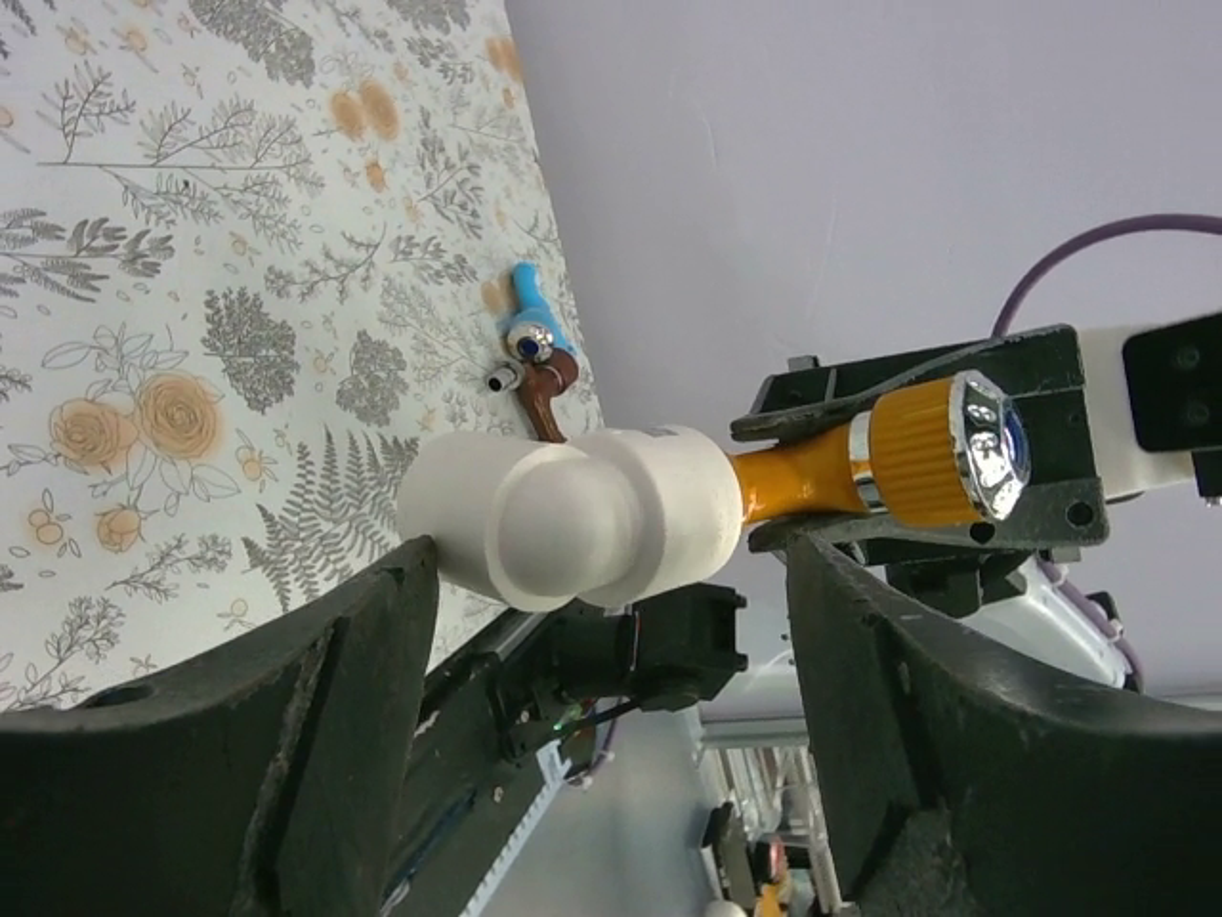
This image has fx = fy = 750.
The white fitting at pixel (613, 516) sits 154 millimetres from the camera.
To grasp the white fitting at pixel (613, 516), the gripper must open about 33 millimetres.
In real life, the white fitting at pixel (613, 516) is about 78 millimetres long.
